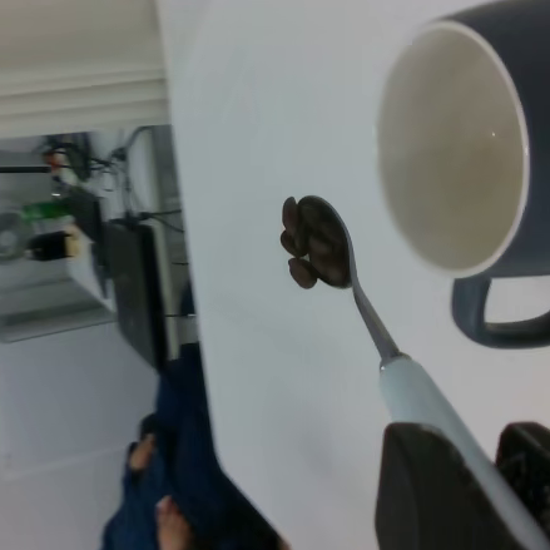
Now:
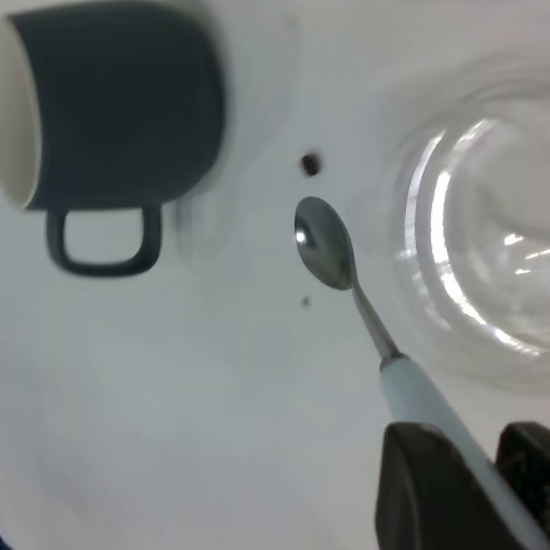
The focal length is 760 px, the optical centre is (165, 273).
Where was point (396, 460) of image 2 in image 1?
on the gripper
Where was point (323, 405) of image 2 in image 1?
out of view
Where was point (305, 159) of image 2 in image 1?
out of view
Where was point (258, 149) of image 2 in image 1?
out of view
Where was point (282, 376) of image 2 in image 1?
out of view
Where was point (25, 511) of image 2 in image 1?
[264, 467]
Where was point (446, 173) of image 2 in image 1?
out of view
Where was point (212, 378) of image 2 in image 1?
out of view
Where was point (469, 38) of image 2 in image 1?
out of view
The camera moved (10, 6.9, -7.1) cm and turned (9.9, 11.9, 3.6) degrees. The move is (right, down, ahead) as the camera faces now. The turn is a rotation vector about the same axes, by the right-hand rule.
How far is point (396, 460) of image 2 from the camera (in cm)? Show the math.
In image 1: it moves with the camera, so can't triangulate
Depth by eye: about 11.6 cm
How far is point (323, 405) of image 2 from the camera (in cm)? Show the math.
In image 1: out of view, so can't triangulate
Depth by eye: about 30.7 cm
